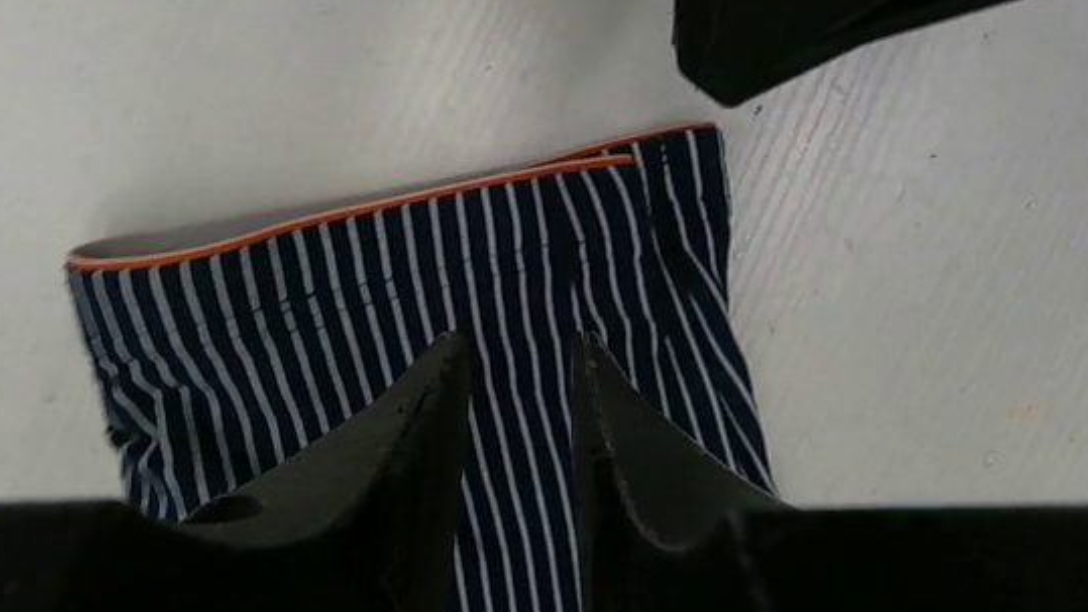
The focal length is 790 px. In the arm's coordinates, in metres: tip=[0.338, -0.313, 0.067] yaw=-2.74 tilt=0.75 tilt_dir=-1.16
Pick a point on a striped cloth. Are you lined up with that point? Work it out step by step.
Striped cloth: at (241, 346)
Spot straight below the gripper: (533, 290)
Error right in the image ≈ -0.072 m
Error up in the image ≈ -0.013 m
Image right, in the arm's axes = (cos(yaw), sin(yaw)) = (cos(-2.74), sin(-2.74)) = (-0.920, -0.391)
Image up, in the arm's axes = (-sin(yaw), cos(yaw)) = (0.391, -0.920)
Move = error right · image right + error up · image up = -0.072 · (-0.920, -0.391) + (-0.013) · (0.391, -0.920) = (0.061, 0.040) m
New position = tip + move = (0.338, -0.313) + (0.061, 0.040) = (0.399, -0.273) m
Length of the move = √(0.061² + 0.040²) = 0.073 m
Lined up (within 0.02 m)? 0.073 ≥ 0.02, so no
